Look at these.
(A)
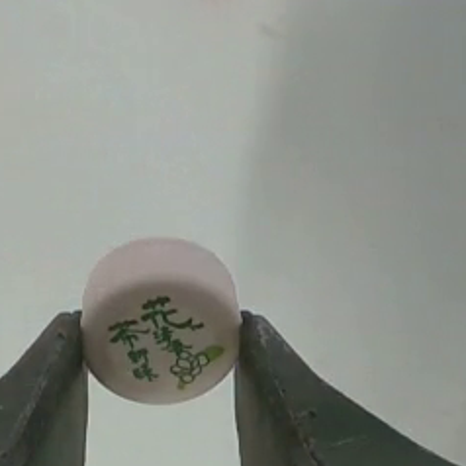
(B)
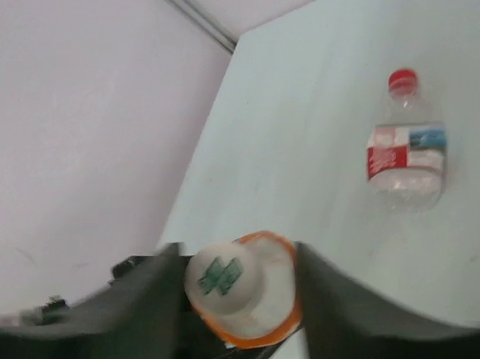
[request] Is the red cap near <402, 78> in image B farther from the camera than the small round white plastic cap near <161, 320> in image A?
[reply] Yes
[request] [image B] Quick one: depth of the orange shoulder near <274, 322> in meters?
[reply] About 0.184m
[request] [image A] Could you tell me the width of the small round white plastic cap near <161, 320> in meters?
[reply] About 0.028m
